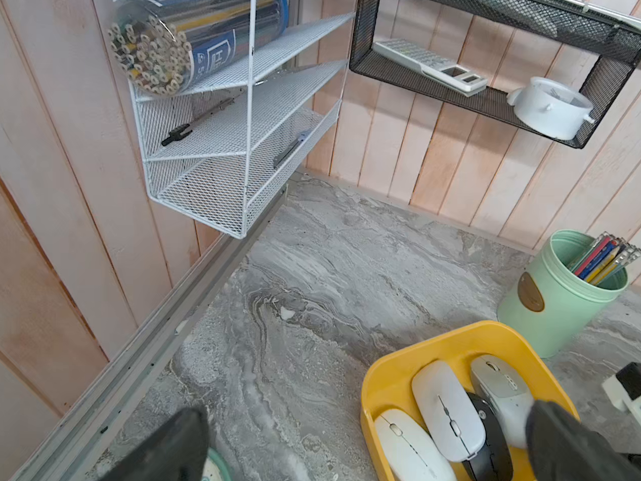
Ignore everything else; how wide is the white mouse near (449, 413) (cm)? A rough figure will do. Write numbers in words. Answer: five centimetres
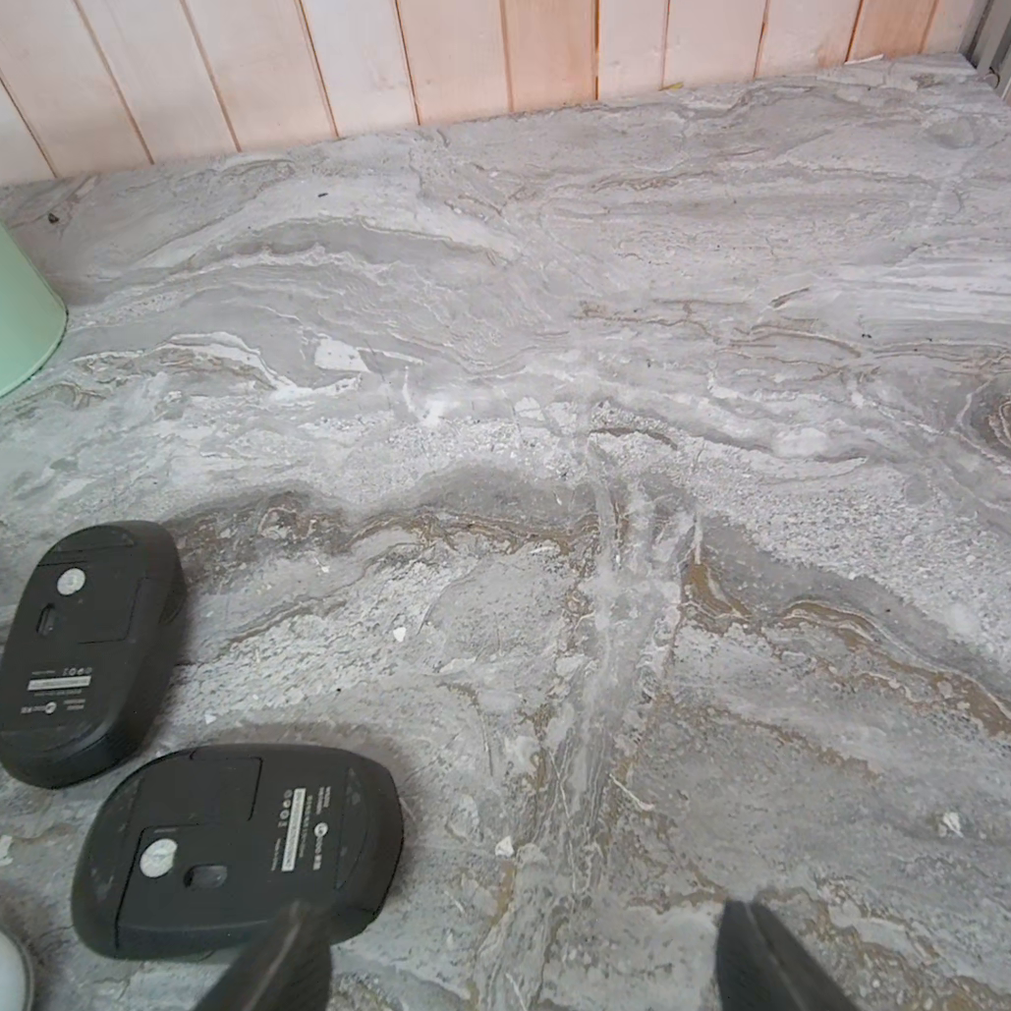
Ignore everything else; how wide is the black plastic mouse near (97, 625) (cm)? A rough figure will do. Write numbers in words. Answer: six centimetres
